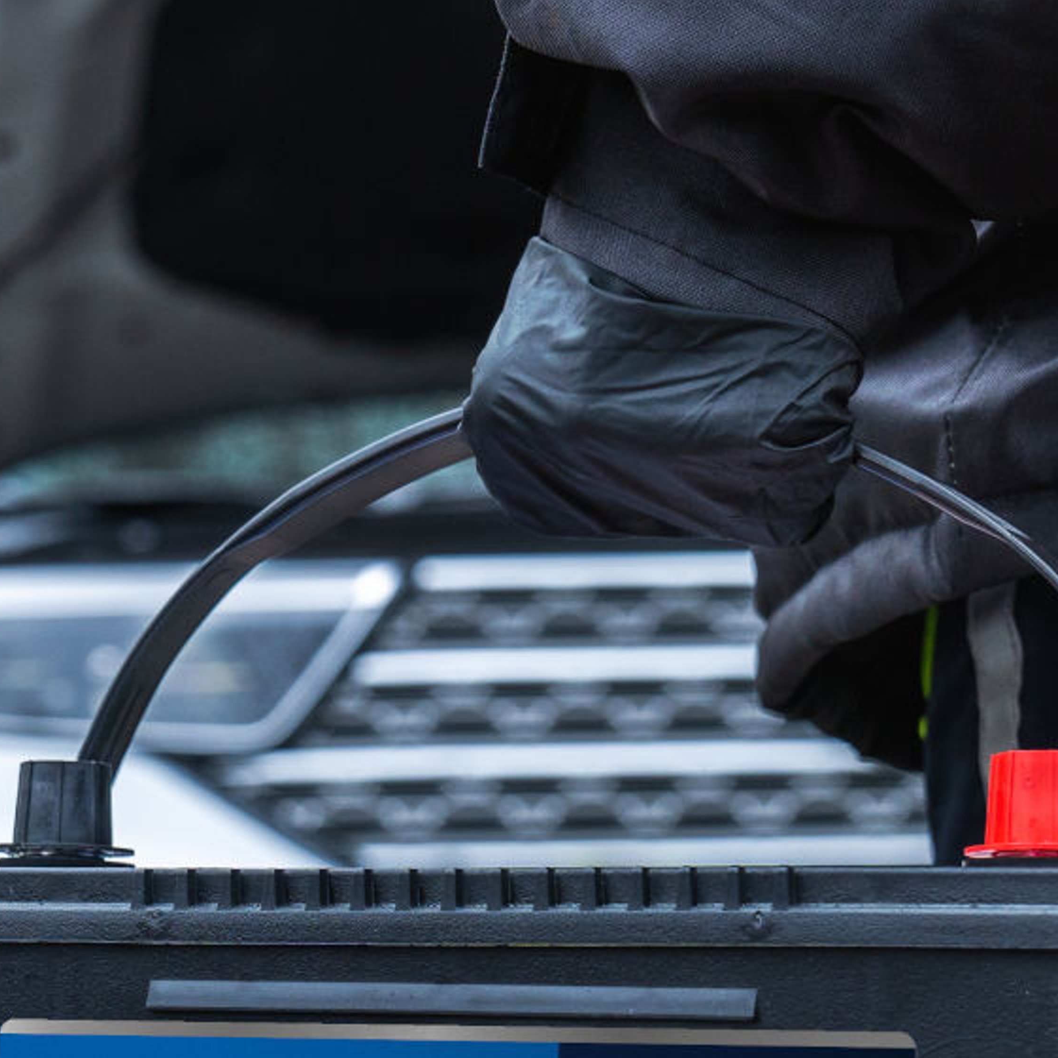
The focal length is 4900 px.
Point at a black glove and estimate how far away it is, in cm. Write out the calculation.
Pixel: (655, 412)
Opposite edges: (476, 375), (846, 454)
Size in the image = sqrt((846 - 476)**2 + (454 - 375)**2) = 378 px
Real size ~ 7.4 cm
Depth = focal length * real size / size in the image = 4900 * 7.4 / 378 = 95.9 cm
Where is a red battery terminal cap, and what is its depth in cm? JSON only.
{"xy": [1046, 808], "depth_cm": 95.6}
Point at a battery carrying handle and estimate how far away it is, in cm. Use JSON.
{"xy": [434, 444], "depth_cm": 102.6}
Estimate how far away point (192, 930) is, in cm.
99.1
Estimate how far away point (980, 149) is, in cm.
94.2
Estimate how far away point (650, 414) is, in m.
0.955
